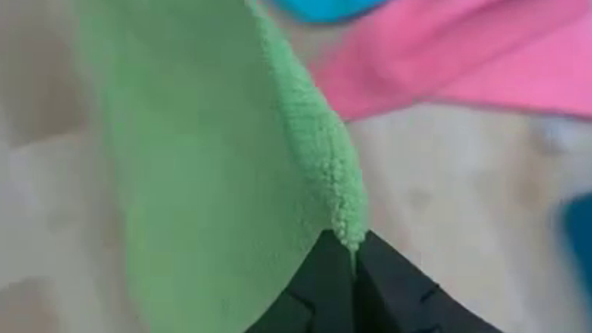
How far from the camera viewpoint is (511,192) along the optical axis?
362mm

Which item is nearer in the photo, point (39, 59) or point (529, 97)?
point (39, 59)

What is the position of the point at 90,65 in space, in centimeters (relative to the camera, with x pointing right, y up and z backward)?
(-12.9, 6.3, -29.8)

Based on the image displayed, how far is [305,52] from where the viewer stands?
0.339m

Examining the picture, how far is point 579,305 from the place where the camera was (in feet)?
1.173

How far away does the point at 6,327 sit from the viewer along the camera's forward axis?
0.256 meters

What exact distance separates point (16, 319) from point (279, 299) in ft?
0.813

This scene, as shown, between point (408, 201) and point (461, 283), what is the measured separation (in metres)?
0.068

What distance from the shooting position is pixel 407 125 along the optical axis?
34.9 centimetres

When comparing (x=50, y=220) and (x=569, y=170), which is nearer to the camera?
(x=50, y=220)

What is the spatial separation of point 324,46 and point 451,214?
15.1 centimetres

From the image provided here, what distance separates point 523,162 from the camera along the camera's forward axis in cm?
37.1

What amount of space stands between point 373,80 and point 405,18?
0.054 metres

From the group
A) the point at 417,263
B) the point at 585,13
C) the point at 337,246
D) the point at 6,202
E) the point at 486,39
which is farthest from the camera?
the point at 585,13

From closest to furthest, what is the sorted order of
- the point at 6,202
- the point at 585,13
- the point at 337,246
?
the point at 337,246, the point at 6,202, the point at 585,13

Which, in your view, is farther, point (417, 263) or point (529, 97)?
point (529, 97)

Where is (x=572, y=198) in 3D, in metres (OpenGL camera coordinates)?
(0.218, -0.025, -0.376)

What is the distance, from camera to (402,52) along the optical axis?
0.339 metres

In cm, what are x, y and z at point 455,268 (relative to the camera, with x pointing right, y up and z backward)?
(11.2, -7.2, -33.6)

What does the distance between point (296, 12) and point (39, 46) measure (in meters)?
0.171

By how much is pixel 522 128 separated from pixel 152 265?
0.964ft

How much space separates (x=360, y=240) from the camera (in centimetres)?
9.8

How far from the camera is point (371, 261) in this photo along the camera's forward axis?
8.7cm
